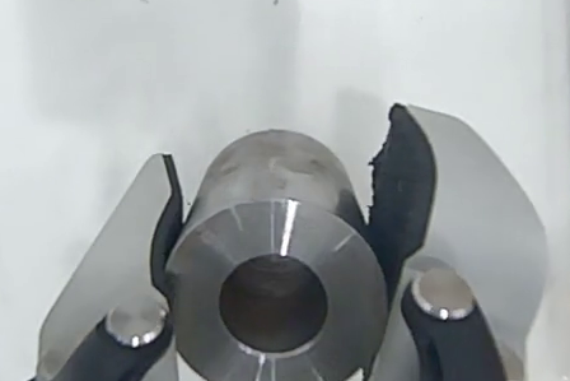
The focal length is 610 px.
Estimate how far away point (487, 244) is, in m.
0.094
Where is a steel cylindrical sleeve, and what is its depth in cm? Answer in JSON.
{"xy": [279, 292], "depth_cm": 10.4}
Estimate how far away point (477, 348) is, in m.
0.080
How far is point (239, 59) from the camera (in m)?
0.149
